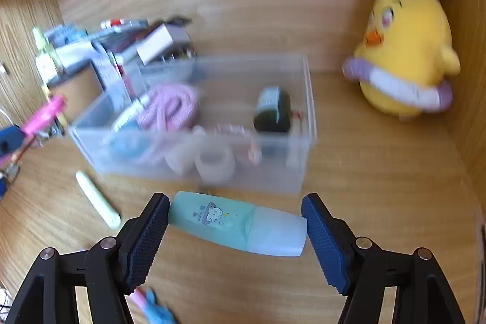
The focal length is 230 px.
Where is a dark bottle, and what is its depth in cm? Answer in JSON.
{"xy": [272, 110], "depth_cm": 23.9}
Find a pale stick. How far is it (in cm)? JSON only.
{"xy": [97, 200], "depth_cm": 21.5}
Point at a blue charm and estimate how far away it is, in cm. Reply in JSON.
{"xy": [161, 316], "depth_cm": 12.6}
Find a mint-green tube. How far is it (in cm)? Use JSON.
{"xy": [235, 222], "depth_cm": 10.4}
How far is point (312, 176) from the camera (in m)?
0.217
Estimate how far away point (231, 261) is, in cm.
16.6
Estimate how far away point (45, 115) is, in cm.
15.6
